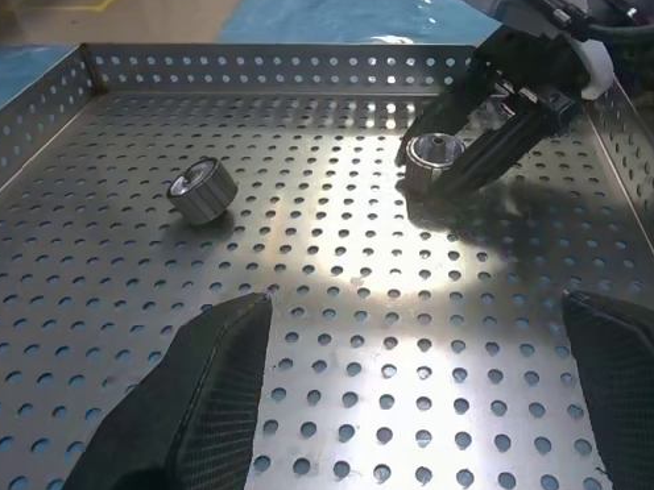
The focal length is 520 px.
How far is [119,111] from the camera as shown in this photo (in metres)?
0.43

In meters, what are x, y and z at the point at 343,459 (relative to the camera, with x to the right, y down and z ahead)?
(0.006, 0.081, 0.192)

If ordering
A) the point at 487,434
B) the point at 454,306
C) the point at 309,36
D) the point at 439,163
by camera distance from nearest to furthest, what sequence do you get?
the point at 487,434, the point at 454,306, the point at 439,163, the point at 309,36

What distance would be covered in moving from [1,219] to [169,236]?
11.1 cm

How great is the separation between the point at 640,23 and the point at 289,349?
243 mm

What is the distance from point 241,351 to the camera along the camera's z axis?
86 mm

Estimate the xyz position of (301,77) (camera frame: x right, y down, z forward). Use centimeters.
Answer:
(-2.0, -13.4, 42.3)

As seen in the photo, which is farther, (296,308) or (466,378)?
(296,308)

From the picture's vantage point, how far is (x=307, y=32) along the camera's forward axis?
0.53 meters

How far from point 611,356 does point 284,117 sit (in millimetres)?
349

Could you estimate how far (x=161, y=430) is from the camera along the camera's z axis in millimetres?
63

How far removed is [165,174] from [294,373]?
0.615 ft

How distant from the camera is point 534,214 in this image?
11.54 inches

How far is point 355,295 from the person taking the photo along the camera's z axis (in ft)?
0.84

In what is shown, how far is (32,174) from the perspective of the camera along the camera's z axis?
36.3cm

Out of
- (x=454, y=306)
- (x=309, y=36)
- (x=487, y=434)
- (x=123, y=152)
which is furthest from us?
(x=309, y=36)

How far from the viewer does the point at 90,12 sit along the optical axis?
0.63 metres

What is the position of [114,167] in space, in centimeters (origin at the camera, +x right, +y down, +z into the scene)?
(-14.4, -5.2, 36.4)

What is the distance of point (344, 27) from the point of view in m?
0.54

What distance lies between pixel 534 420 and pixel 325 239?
0.472 ft

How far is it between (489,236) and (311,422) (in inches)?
5.65

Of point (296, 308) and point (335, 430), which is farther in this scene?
point (296, 308)

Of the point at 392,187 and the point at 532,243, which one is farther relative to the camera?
the point at 392,187
